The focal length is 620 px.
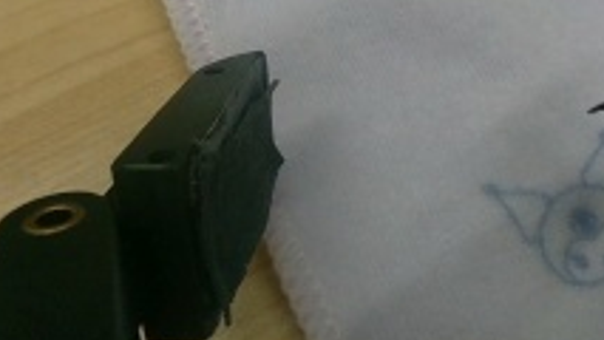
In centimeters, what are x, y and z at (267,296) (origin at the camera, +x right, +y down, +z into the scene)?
(-0.5, 2.1, 11.0)

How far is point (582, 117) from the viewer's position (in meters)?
0.11

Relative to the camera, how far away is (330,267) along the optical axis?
110 mm

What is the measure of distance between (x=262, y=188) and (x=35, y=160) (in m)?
0.05

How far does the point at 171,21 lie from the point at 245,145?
0.178 ft

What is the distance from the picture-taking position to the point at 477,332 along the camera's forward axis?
0.342ft

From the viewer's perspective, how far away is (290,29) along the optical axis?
0.13m

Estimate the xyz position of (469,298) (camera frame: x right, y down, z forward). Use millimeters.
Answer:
(29, 22, 106)

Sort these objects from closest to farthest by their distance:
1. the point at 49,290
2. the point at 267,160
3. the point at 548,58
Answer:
the point at 49,290 → the point at 267,160 → the point at 548,58

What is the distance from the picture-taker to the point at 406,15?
12.6 cm

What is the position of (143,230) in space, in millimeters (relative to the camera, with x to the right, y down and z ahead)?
(-17, 7, 73)

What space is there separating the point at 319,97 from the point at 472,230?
3.9 centimetres

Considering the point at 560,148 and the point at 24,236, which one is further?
the point at 560,148

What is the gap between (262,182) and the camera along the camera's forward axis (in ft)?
0.31

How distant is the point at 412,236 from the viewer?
111mm

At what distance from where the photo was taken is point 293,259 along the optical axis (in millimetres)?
111

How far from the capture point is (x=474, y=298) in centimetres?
10.6

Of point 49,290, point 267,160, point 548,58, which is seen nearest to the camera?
point 49,290

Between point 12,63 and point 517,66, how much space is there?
99 millimetres

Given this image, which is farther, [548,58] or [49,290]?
[548,58]

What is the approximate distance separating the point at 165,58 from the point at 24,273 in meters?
0.07

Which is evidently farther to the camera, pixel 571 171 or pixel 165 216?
pixel 571 171
